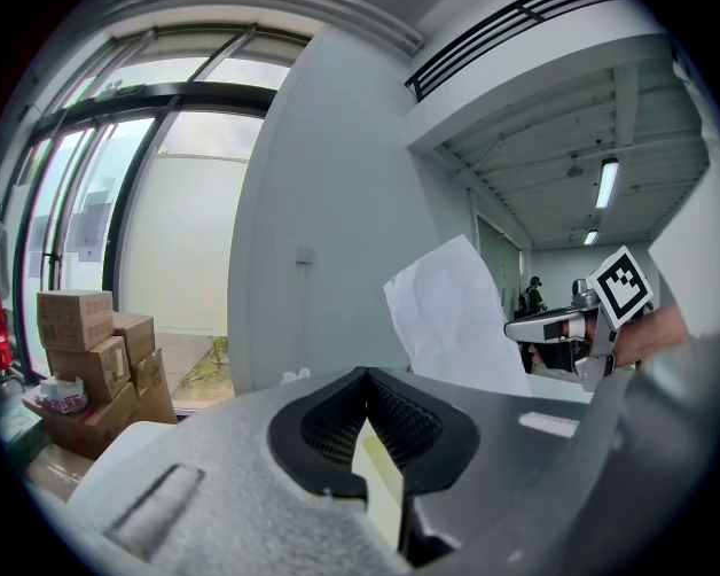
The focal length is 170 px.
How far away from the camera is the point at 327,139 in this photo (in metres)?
0.925

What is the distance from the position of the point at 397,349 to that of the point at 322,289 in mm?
690

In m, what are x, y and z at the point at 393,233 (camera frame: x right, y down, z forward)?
(0.239, -0.387, 1.178)

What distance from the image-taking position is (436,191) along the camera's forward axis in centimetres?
145.6

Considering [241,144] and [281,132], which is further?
[241,144]

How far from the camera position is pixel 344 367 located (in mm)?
990

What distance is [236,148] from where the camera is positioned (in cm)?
89.3

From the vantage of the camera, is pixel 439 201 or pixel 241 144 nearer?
pixel 241 144

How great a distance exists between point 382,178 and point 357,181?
23.2cm

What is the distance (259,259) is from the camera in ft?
2.538

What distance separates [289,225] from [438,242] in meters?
1.229

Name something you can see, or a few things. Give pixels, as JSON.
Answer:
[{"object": "sheet", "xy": [462, 321]}, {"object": "yellow strip", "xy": [380, 482]}]

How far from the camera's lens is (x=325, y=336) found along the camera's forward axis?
93.6cm

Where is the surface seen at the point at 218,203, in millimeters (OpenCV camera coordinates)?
(-915, -540, 867)

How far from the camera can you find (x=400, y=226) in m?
1.214

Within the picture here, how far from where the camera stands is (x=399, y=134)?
1.244 metres

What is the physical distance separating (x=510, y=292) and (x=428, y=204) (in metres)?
3.195

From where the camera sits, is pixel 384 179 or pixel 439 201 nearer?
pixel 384 179
